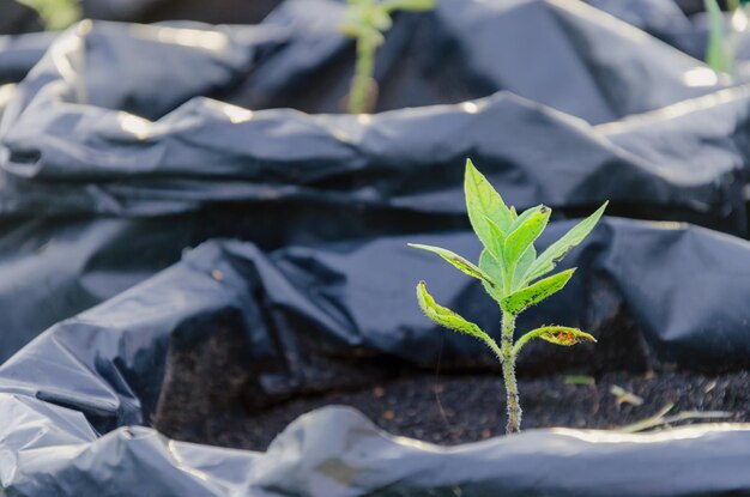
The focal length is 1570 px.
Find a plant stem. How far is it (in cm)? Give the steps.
Pixel: (510, 374)
Endpoints: (504, 311), (514, 432)
Size in the image = √((514 − 504)² + (432 − 311)²) = 121 px
True size ≈ 4.5 cm
Depth = focal length × true size ÷ size in the image = 1570 × 4.5 ÷ 121 = 58.4 cm
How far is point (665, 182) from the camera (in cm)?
76.4
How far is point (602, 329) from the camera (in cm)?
73.6
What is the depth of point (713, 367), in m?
0.694
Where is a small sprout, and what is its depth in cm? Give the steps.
Pixel: (508, 276)
Endpoints: (470, 161), (515, 431)
Size in the image = √((515 − 470)² + (431 − 161)²) = 274 px
True size ≈ 10.0 cm
Depth = focal length × true size ÷ size in the image = 1570 × 10.0 ÷ 274 = 57.3 cm
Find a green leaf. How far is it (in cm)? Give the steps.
Pixel: (484, 205)
Endpoints: (467, 159), (493, 243)
Size in the image = √((493 − 467)² + (243 − 159)²) = 88 px
True size ≈ 3.2 cm
Depth = focal length × true size ÷ size in the image = 1570 × 3.2 ÷ 88 = 57.1 cm
